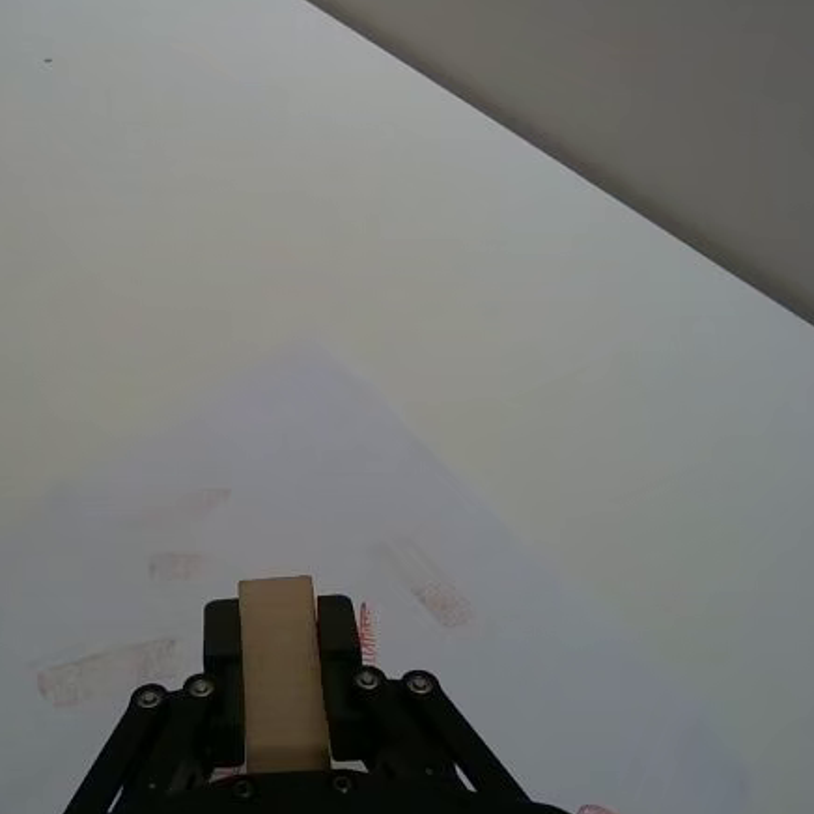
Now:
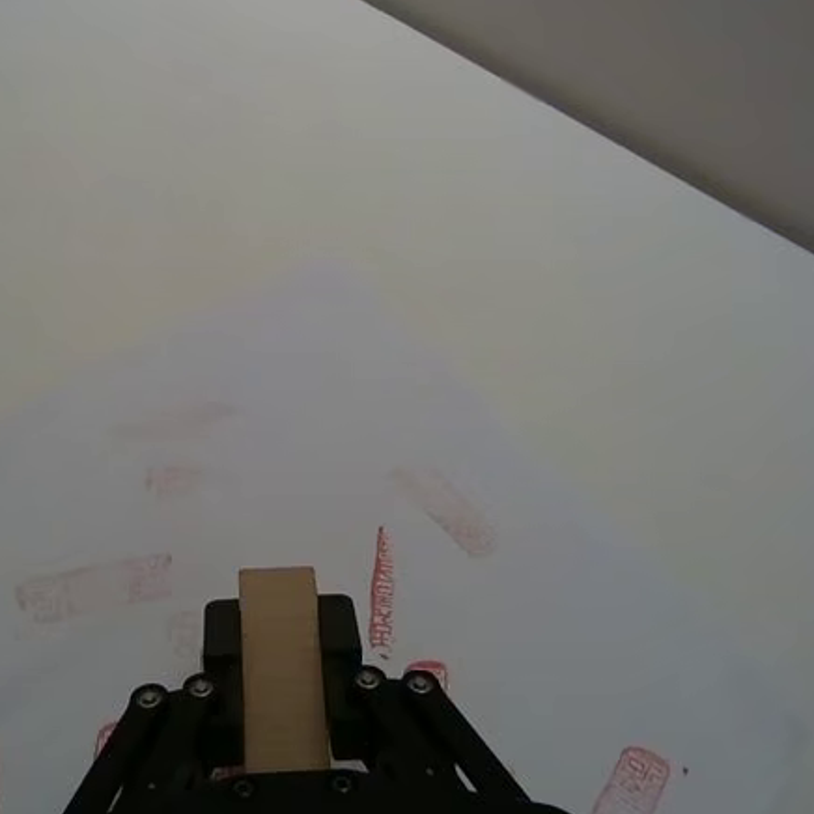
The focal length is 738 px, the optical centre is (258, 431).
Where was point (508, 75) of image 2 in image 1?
[549, 146]
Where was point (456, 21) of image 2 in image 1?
[499, 90]
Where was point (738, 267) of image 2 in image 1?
[769, 364]
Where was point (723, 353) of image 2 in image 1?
[745, 458]
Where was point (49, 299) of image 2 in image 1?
[93, 392]
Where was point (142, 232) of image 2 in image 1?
[182, 321]
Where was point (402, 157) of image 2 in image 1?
[437, 240]
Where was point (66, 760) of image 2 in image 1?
out of view
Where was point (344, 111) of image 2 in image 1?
[382, 188]
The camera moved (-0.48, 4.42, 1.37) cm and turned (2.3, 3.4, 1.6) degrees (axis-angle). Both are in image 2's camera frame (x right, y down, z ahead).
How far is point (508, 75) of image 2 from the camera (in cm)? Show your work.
In image 1: (549, 146)
Lens distortion: small
Without the rotation = (549, 146) rotated by (-2.3, -3.4, -1.6) degrees = (488, 178)
Disparity in y = 178 - 75 = 103 px
Pixels from centre = 178 - 431 = -253 px
Depth = (focal length * move down - pixels from centre * move ahead) / disparity = (738 * 4.42 - (-253) * 1.37) / 103 = (3261.96 - (-346.61)) / 103 = 3608.57 / 103 = 35.0 cm
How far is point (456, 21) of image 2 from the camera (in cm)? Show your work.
In image 1: (499, 90)
Lens distortion: small
Without the rotation = (499, 90) rotated by (-2.3, -3.4, -1.6) degrees = (439, 125)
Disparity in y = 125 - 21 = 104 px
Pixels from centre = 125 - 431 = -306 px
Depth = (focal length * move down - pixels from centre * move ahead) / disparity = (738 * 4.42 - (-306) * 1.37) / 104 = (3261.96 - (-419.22)) / 104 = 3681.18 / 104 = 35.4 cm
